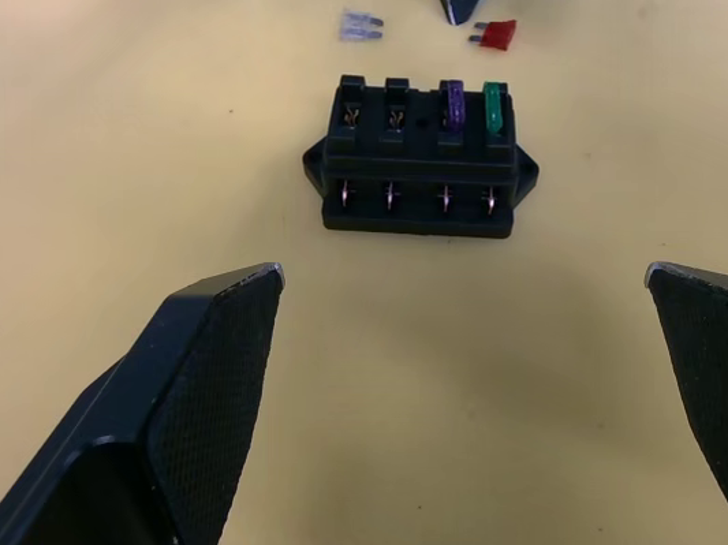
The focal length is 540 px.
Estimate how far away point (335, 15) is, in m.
0.250
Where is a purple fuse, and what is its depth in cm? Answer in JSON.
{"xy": [456, 120], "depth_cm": 17.0}
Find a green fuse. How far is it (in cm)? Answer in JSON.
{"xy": [492, 89], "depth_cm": 17.6}
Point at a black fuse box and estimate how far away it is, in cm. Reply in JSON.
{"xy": [410, 161], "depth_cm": 16.7}
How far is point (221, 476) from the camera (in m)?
0.073
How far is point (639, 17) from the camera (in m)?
0.256
